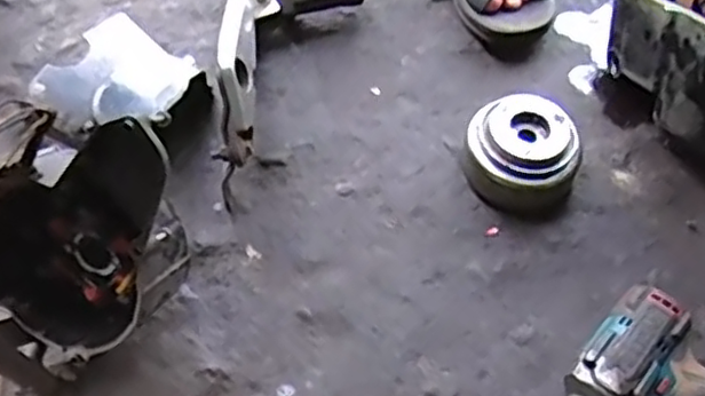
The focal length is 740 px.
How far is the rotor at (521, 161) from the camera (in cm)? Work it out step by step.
Edges: (521, 93), (521, 215)
Actual span ≈ 11.4 cm
Span in pixels = 215 - 93 = 122 px
Depth = focal length × actual span / span in pixels = 740 × 11.4 / 122 = 69.1 cm
